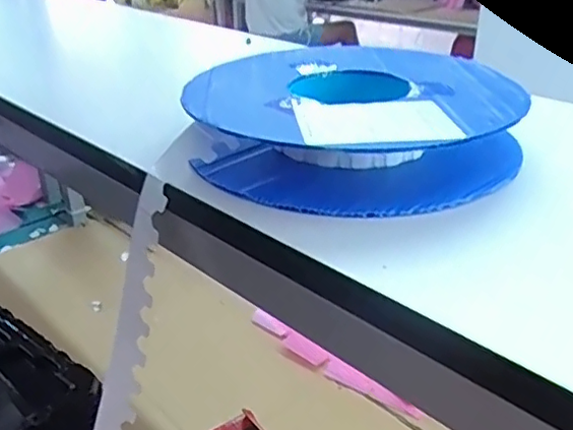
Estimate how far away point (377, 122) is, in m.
0.366
